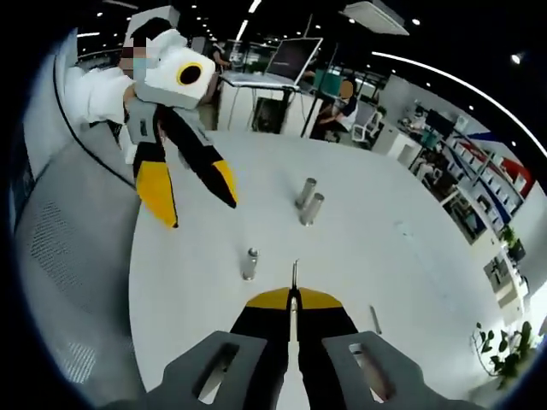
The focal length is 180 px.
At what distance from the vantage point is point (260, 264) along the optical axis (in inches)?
9.94

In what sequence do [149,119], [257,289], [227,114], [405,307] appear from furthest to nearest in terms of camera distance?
1. [227,114]
2. [405,307]
3. [257,289]
4. [149,119]

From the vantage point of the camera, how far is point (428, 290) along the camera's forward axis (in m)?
0.29

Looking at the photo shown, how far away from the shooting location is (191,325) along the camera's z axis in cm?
16.2

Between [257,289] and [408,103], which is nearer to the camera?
[257,289]

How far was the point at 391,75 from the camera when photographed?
375.2cm

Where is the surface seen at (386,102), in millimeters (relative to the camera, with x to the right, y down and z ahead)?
(3106, -3227, 4180)

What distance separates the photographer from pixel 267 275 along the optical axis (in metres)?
0.24

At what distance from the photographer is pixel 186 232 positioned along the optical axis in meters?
0.25

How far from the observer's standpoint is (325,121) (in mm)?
2093

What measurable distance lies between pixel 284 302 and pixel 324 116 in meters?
2.42

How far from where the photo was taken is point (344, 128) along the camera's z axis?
216.8cm

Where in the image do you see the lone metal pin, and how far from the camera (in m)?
(248, 262), 0.202 m

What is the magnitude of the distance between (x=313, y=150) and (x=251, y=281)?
0.49 metres

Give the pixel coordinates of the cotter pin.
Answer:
[295,275]

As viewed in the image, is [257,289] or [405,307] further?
[405,307]

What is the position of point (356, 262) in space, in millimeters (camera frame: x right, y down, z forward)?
(131, 97, 301)

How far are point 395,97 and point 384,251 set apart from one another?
5.88 meters

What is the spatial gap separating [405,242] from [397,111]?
218.41 inches
